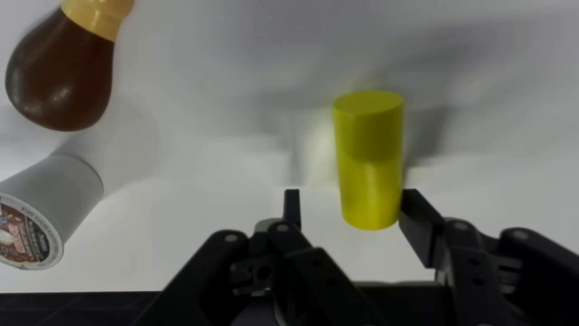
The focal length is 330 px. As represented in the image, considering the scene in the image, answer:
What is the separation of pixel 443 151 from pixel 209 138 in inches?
4.77

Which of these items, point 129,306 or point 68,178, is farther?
point 129,306

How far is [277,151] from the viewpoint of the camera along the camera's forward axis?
0.177 m

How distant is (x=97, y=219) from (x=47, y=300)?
5.206 ft

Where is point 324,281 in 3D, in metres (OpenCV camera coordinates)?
(0.009, 0.031, 0.088)

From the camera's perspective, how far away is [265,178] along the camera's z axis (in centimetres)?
18.7

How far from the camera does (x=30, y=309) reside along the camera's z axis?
1.441m

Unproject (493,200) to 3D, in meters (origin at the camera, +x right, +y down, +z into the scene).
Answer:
(0.111, 0.019, 0.183)

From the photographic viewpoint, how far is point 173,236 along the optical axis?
8.50 inches

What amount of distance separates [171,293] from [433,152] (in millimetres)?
139

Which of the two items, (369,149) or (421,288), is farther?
(369,149)

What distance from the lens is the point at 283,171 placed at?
18.3 centimetres

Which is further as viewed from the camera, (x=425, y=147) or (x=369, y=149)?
(x=425, y=147)

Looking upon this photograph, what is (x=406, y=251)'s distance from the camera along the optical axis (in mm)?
210

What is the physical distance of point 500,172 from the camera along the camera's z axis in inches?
6.83

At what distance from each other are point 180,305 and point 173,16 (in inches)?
4.61

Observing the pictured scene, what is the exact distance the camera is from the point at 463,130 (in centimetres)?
16.3
